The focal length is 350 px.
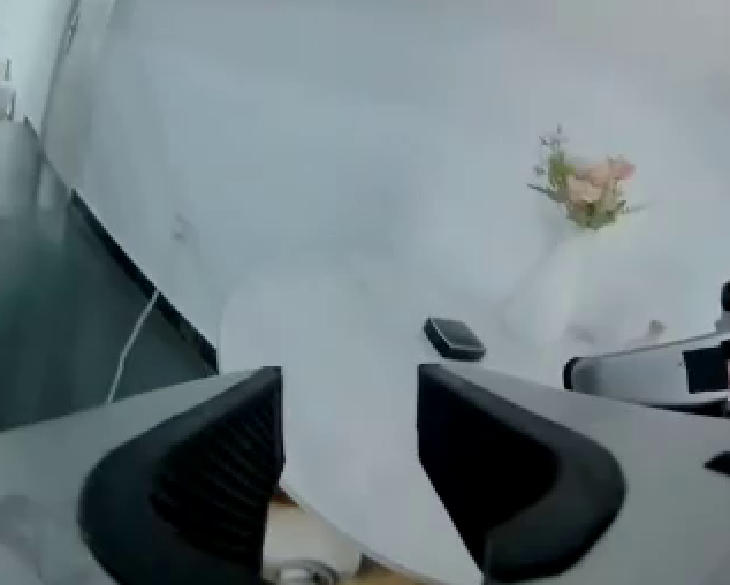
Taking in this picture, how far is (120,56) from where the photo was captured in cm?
124.5

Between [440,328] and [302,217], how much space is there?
599 mm

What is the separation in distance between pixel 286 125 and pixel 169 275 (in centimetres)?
79.1

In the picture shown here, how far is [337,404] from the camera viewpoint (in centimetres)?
30.1

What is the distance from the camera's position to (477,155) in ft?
2.258

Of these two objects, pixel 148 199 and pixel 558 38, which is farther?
pixel 148 199

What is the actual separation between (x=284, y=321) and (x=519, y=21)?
75.7cm

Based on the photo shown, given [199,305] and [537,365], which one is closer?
[537,365]

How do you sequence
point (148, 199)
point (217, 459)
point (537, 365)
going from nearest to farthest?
point (217, 459) < point (537, 365) < point (148, 199)

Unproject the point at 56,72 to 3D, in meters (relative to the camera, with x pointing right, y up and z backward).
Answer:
(-2.381, 1.525, -1.719)

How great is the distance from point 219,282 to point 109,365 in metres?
0.480

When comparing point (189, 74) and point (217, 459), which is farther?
point (189, 74)

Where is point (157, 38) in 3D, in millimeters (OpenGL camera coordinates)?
(-913, 1059, -1088)

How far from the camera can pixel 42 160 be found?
192.9 cm

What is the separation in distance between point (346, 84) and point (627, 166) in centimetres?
67.0

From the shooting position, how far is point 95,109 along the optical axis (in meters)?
1.424

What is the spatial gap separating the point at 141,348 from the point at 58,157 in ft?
5.871

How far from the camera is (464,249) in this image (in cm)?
75.2

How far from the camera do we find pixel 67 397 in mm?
866

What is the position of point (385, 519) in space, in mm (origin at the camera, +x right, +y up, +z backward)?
(15, -151, -224)

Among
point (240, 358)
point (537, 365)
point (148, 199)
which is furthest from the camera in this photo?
point (148, 199)

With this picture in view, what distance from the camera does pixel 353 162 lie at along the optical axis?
82.2 cm

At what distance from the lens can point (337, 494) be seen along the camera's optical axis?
22.8 cm
